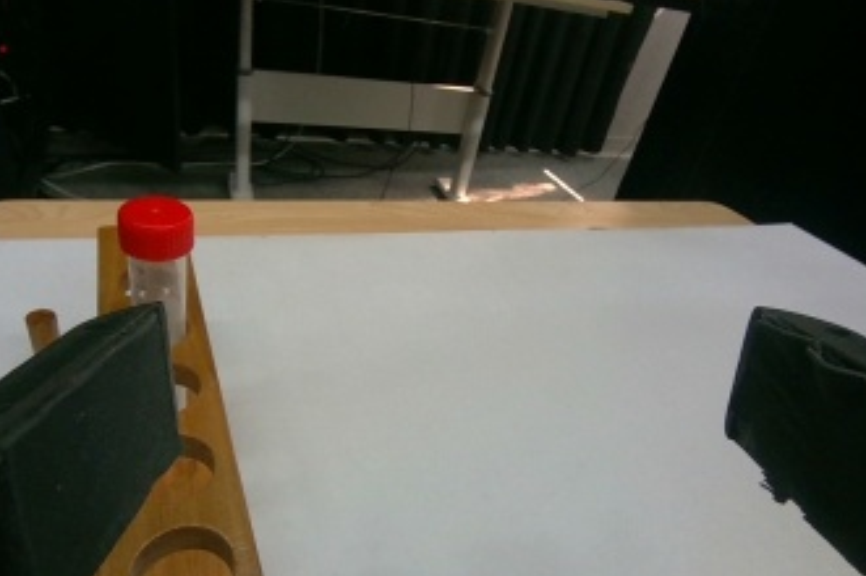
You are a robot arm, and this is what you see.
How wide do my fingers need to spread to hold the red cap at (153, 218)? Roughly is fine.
2 cm
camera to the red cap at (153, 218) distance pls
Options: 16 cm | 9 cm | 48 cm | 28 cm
16 cm
